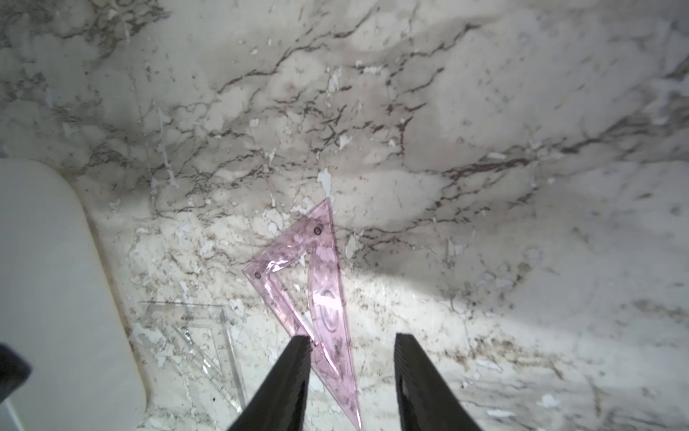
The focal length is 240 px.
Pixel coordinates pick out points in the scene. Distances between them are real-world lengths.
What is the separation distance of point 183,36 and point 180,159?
61 millimetres

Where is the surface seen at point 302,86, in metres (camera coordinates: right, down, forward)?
(-0.021, -0.056, 0.113)

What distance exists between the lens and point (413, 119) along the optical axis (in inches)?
4.01

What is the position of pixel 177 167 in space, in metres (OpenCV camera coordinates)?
(-0.103, -0.026, 0.147)

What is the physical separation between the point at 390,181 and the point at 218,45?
108mm

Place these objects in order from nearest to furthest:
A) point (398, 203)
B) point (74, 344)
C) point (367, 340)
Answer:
point (398, 203), point (367, 340), point (74, 344)

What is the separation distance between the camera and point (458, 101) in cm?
9.6

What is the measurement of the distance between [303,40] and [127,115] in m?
0.13

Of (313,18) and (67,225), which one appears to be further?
(67,225)

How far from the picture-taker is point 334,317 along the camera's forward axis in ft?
0.44

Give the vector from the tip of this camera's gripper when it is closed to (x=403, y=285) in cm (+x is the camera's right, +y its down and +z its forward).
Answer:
(2.8, -1.8, 2.3)

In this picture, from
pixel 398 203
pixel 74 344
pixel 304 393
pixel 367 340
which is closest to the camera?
pixel 304 393

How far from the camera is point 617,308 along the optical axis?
9.4cm

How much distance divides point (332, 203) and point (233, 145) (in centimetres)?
6.3

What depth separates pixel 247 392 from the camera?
0.17m

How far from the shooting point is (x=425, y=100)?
99mm

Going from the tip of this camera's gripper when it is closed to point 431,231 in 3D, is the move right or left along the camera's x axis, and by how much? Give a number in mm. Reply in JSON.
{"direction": "right", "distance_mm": 38}

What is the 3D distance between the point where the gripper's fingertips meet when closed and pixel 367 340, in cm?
4.1

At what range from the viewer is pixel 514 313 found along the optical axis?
0.11 meters

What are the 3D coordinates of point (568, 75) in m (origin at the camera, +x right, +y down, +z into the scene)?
(0.078, -0.045, 0.084)

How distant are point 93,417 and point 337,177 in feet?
0.77

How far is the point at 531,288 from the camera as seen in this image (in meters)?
0.10

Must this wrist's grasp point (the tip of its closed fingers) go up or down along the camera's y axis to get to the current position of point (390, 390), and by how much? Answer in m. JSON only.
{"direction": "down", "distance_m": 0.041}

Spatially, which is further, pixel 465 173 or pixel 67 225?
pixel 67 225

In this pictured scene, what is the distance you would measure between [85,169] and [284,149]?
0.17 meters

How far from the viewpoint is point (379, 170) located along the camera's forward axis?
0.363 ft

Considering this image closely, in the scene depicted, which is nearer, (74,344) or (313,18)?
(313,18)
